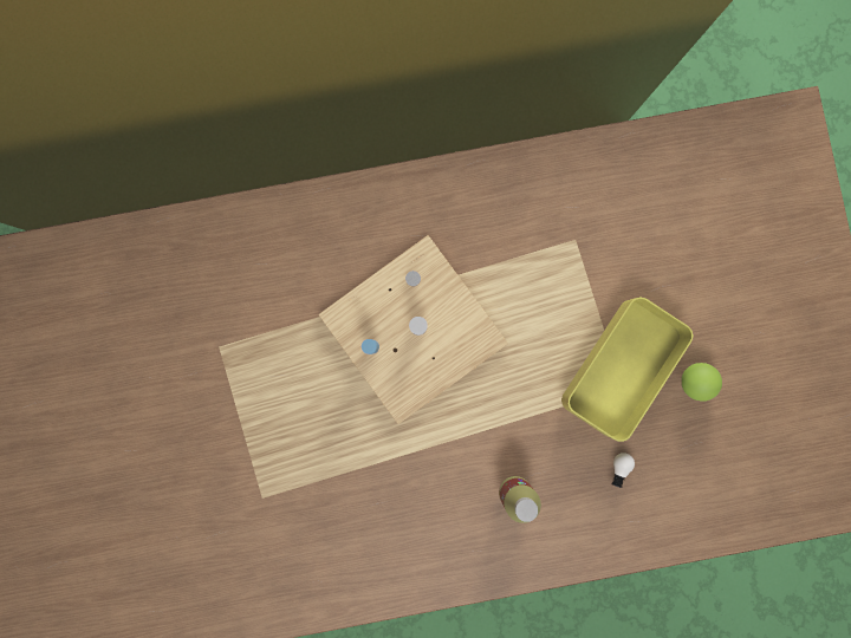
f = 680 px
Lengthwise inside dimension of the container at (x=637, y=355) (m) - 0.195 m
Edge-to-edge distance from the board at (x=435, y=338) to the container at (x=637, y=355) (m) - 0.114 m
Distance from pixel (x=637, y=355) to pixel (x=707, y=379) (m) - 0.106 m
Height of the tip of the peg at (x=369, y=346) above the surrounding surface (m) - 0.060 m
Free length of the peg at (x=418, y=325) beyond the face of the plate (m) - 0.042 m
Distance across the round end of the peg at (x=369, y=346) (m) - 0.022 m
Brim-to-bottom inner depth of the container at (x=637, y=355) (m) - 0.047 m
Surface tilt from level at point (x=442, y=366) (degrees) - 0°
